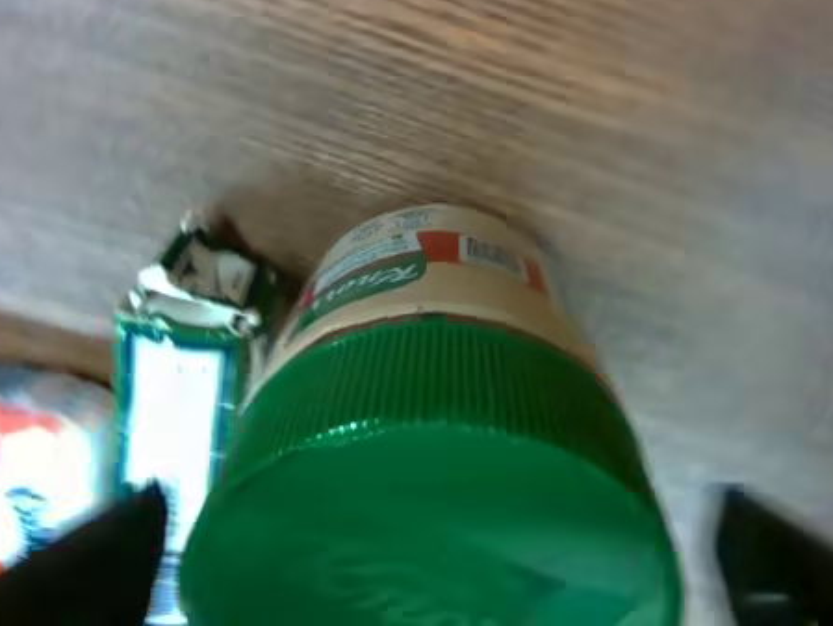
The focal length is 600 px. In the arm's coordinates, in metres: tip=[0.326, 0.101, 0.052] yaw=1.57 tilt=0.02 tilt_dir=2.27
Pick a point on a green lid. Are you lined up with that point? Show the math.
Green lid: pixel (431, 478)
Spot straight below the gripper: (440, 510)
Error right in the picture ~ -0.002 m
Error up in the picture ~ 0.023 m
Picture right, in the arm's axes = (cos(yaw), sin(yaw)) = (cos(1.57), sin(1.57)) = (0.001, 1.000)
Picture up, in the arm's axes = (-sin(yaw), cos(yaw)) = (-1.000, 0.001)
Move = error right * picture right + error up * picture up = -0.002 * (0.001, 1.000) + 0.023 * (-1.000, 0.001) = (-0.023, -0.002) m
New position = tip + move = (0.326, 0.101) + (-0.023, -0.002) = (0.303, 0.099) m
Distance to move = sqrt((-0.023)**2 + (-0.002)**2) = 0.023 m
Lined up (within 0.02 m)? 0.023 >= 0.02, so no
